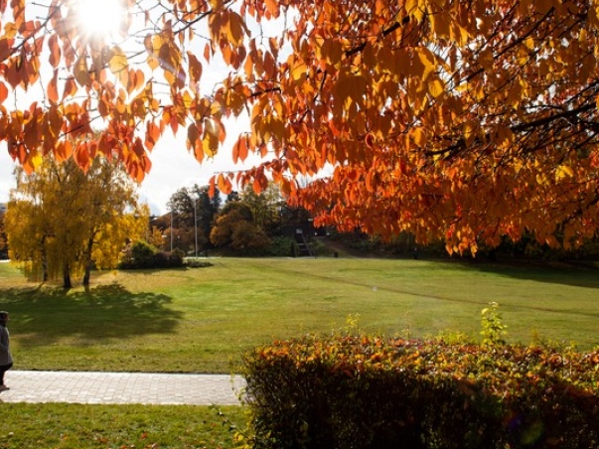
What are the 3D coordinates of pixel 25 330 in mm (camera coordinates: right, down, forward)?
(-9385, 3626, 18277)

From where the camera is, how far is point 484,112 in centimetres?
575

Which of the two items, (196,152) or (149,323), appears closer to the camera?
(196,152)

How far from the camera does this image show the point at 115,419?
7.81m

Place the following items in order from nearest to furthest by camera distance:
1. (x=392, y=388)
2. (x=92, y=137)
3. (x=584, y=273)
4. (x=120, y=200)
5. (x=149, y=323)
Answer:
1. (x=92, y=137)
2. (x=392, y=388)
3. (x=149, y=323)
4. (x=120, y=200)
5. (x=584, y=273)

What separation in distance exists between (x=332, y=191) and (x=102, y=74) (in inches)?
133

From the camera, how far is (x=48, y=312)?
2320 cm

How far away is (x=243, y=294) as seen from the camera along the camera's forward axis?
100 feet

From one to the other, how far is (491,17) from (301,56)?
1.99 metres

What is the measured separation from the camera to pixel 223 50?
331 cm

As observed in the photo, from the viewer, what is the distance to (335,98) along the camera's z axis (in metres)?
2.63

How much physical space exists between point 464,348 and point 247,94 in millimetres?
4146

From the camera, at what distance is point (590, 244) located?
46.7m

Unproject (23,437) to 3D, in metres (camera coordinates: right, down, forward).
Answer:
(-3.56, 2.75, 6.87)

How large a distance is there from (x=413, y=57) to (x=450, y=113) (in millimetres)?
1823

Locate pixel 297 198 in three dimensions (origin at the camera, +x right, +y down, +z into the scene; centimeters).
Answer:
(-2, -32, 638)

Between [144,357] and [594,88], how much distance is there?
11.5 metres

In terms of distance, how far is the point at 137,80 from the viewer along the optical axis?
338 centimetres

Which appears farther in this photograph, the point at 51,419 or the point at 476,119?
the point at 51,419

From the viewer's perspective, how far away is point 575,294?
29241mm

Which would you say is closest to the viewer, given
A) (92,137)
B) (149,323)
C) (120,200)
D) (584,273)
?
(92,137)

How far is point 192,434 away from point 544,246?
50.0 m

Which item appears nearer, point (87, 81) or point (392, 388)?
point (87, 81)
